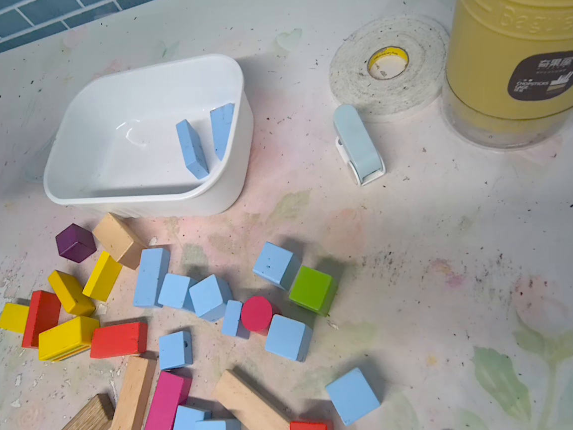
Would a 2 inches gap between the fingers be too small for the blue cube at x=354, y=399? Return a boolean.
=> False
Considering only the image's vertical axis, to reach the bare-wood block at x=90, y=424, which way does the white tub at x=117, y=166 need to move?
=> down
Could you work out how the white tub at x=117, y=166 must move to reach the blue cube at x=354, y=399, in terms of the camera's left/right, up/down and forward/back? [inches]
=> 10.6 to the right, 8.4 down, 8.3 back
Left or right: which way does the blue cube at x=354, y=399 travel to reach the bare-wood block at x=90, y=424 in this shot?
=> left
